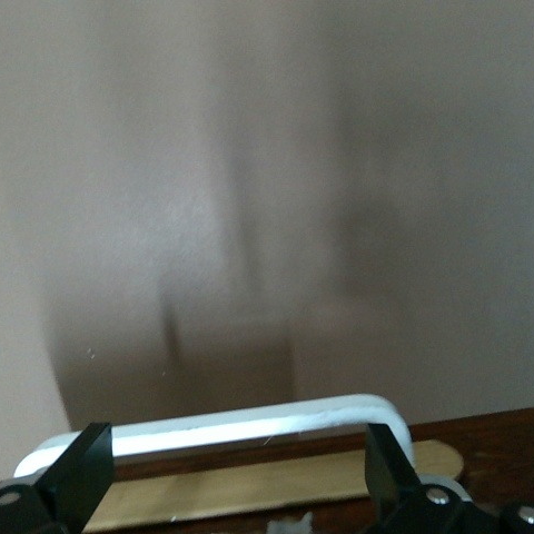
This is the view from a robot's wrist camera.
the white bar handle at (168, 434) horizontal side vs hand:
left
